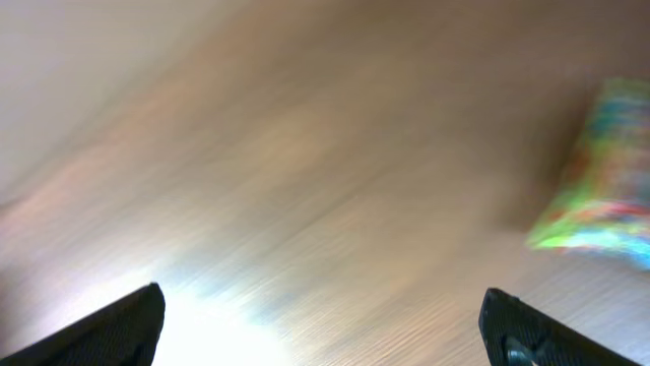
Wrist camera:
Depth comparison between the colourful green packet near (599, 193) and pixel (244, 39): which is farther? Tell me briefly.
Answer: I think pixel (244, 39).
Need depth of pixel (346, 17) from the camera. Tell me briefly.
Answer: Approximately 32.7 centimeters.
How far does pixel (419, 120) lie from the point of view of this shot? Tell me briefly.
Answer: It's roughly 29.7 centimeters from the lens.
